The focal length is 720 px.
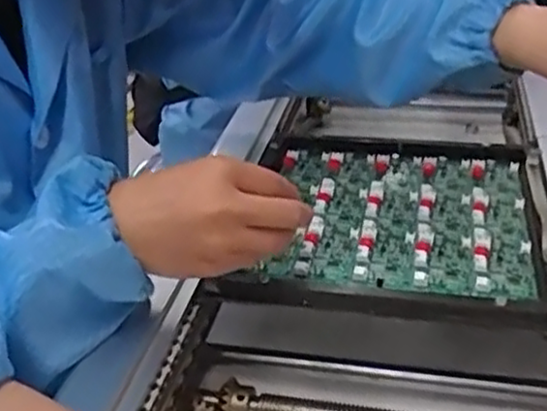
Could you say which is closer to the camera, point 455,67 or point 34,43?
point 455,67

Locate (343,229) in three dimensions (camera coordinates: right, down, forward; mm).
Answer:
(48, 16, 489)

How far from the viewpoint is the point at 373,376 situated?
0.484m

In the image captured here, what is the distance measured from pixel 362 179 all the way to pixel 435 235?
0.276ft

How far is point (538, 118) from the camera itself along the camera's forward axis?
22.29 inches

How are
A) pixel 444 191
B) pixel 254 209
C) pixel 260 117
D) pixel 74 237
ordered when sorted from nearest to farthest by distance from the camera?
pixel 74 237 < pixel 254 209 < pixel 444 191 < pixel 260 117

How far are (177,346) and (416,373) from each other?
6.45 inches

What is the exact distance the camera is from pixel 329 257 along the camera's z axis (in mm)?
470

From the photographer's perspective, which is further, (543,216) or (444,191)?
(444,191)

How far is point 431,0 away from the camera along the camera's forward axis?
16.33 inches

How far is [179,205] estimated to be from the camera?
1.253ft

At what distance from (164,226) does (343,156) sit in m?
0.213

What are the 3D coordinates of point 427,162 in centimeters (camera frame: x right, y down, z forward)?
(11.7, -3.3, 54.3)

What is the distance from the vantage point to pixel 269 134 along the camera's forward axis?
59.9 centimetres

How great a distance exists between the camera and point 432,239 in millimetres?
475

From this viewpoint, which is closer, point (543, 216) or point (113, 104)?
point (543, 216)

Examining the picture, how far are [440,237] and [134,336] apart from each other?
207mm

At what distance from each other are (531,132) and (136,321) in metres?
0.357

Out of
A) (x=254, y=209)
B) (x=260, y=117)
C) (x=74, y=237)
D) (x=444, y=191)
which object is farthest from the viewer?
(x=260, y=117)

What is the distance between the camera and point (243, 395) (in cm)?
45.7

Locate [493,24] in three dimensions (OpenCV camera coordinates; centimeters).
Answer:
(11.9, -9.8, 38.8)

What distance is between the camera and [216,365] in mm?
506

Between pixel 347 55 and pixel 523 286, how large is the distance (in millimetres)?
185
